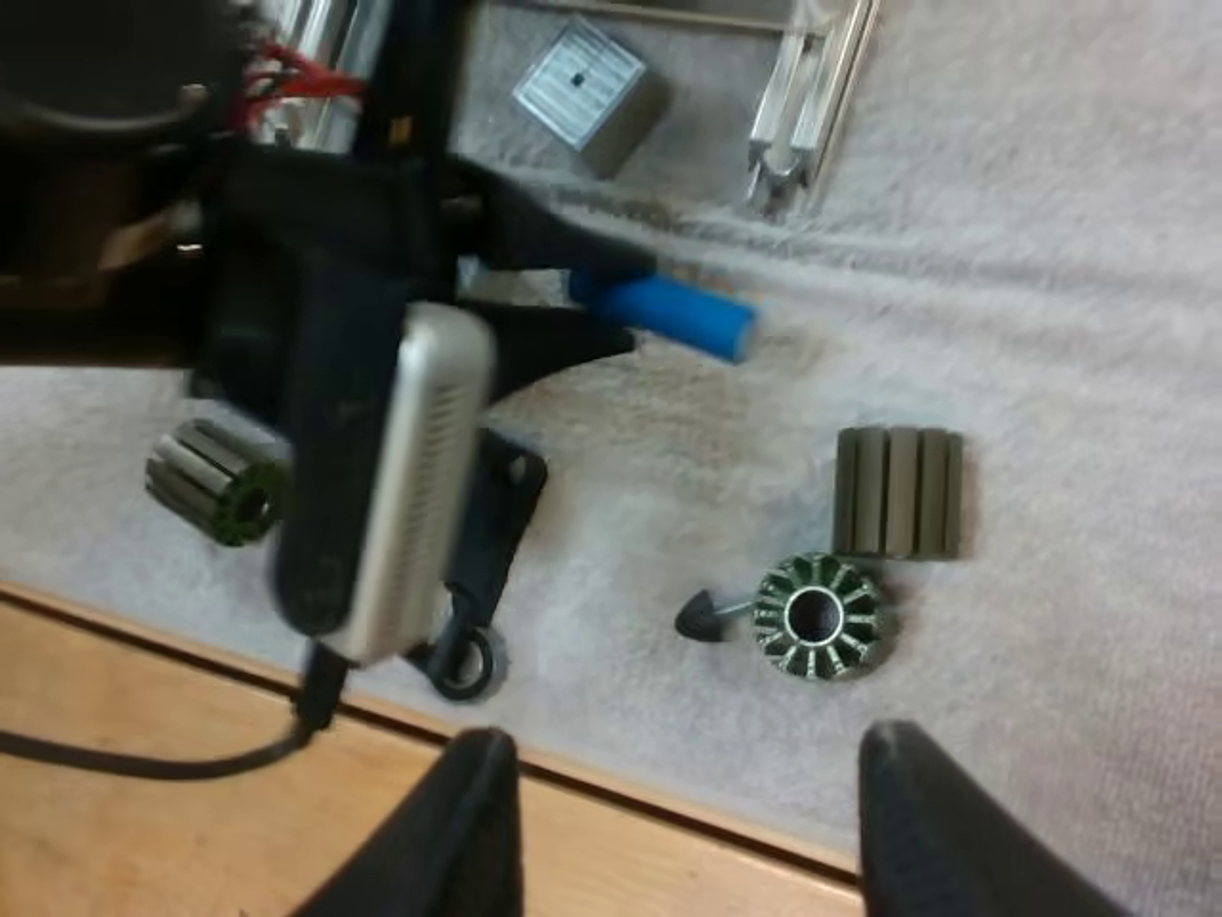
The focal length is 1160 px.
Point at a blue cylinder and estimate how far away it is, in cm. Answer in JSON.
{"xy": [673, 316], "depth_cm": 36.1}
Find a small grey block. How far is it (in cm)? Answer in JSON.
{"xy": [589, 86], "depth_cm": 43.2}
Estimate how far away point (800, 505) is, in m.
0.410
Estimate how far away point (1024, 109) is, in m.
0.401
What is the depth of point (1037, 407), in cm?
38.6
